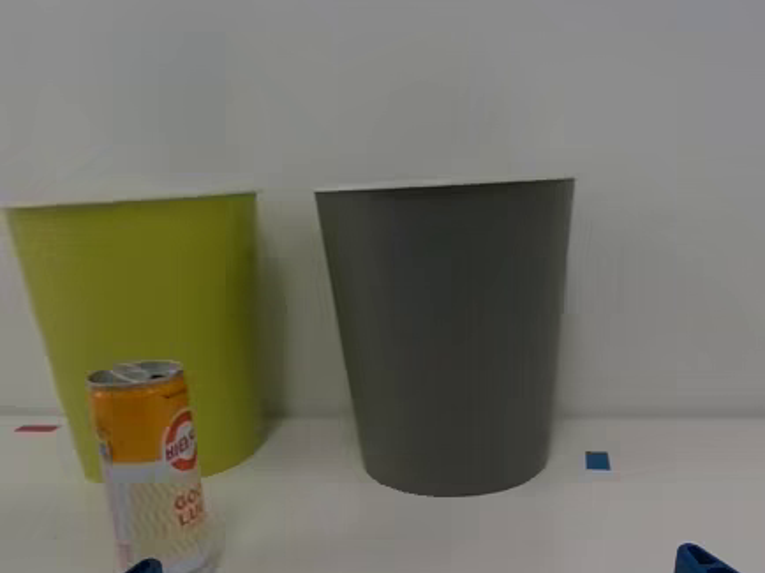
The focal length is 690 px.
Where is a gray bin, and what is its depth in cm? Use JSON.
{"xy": [450, 328], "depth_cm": 47.5}
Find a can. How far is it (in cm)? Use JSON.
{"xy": [145, 434], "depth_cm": 37.6}
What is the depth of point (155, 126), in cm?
64.5
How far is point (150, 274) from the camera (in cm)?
50.8
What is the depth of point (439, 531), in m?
0.469
